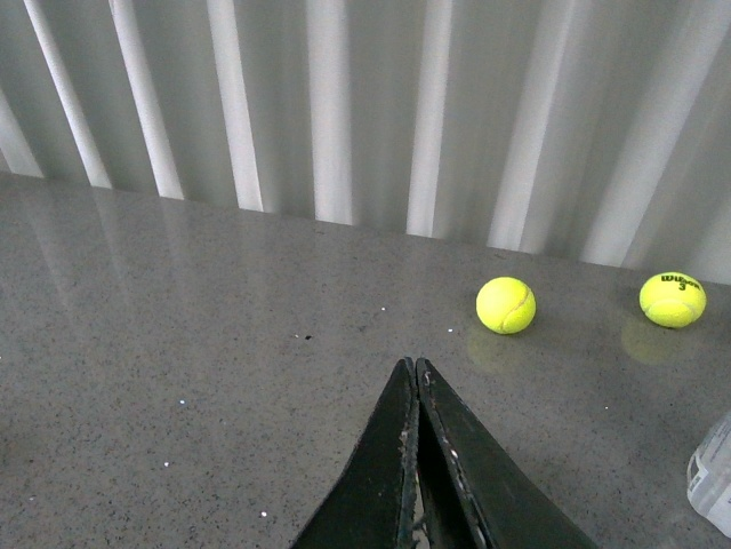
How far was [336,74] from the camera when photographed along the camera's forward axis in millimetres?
619

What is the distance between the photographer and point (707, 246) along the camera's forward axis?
2.066 ft

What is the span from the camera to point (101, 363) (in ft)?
1.531

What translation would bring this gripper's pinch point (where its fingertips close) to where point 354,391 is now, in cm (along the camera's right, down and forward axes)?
(-1.9, 8.7, 34.8)

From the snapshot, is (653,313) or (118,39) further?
(118,39)

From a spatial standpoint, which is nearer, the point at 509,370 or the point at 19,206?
the point at 509,370

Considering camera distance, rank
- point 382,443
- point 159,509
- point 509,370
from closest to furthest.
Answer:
point 382,443 → point 159,509 → point 509,370

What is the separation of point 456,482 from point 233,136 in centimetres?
72.2

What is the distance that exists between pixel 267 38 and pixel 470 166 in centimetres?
32.7

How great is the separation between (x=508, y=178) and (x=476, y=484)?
63.0 centimetres

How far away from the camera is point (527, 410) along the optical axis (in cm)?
44.1

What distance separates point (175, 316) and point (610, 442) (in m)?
0.476

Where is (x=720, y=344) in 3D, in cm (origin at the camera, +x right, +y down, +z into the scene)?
(42.5, 7.6, 54.0)

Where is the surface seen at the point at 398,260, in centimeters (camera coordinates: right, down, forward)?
(4.8, -3.1, 66.6)

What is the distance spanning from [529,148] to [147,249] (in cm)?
55.6

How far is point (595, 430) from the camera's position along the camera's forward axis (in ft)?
1.388

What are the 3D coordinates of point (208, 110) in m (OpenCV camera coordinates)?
(-0.238, -0.259, 0.690)

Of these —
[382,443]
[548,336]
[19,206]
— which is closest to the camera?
[382,443]

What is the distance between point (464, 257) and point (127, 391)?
47.1 centimetres

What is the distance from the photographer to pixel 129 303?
21.67 inches

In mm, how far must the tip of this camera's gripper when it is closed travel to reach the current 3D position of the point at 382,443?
31

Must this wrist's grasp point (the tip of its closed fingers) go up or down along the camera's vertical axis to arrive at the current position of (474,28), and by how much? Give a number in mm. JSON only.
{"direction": "up", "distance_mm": 329}

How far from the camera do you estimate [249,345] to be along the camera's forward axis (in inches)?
19.59

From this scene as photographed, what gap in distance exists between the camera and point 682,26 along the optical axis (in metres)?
0.506

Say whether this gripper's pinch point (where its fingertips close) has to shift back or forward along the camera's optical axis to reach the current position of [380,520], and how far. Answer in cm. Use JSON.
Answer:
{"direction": "back", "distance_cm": 4.3}

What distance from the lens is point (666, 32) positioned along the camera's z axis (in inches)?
20.17

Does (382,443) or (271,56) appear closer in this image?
(382,443)
